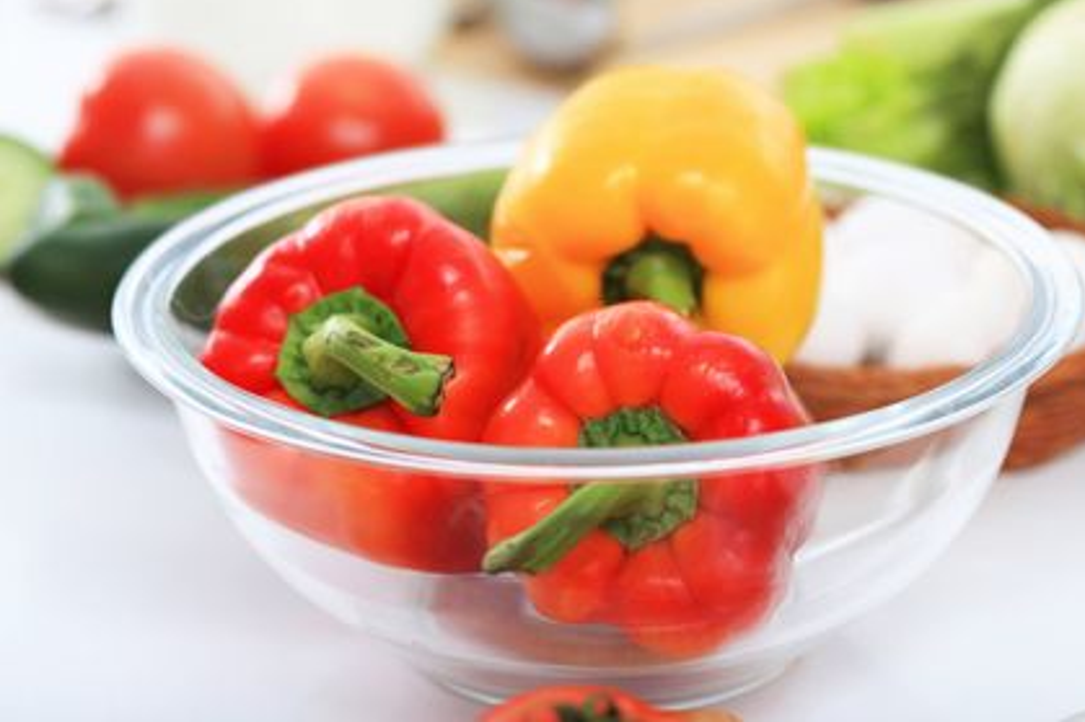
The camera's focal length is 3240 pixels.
The green cucumber at pixel column 89, row 247 has a width of 49 millimeters.
The distance of the green cucumber at pixel column 89, row 247 from the glass bowl at pixel column 441, row 480 is about 265 millimeters.
The camera sees the red tomato at pixel column 164, row 128 at a depth of 1143 millimeters.
To grasp the red bell pepper at pixel column 371, row 373, the gripper must open about 85 millimeters.
Straight-line distance, the wicker basket at pixel column 1047, row 397 to the yellow bell pepper at pixel column 669, row 205: 146 millimeters.
Edge to edge, the red tomato at pixel column 164, row 128 spans 64 millimeters.
The real-world width of the yellow bell pepper at pixel column 669, row 205 is close to 90 millimeters.
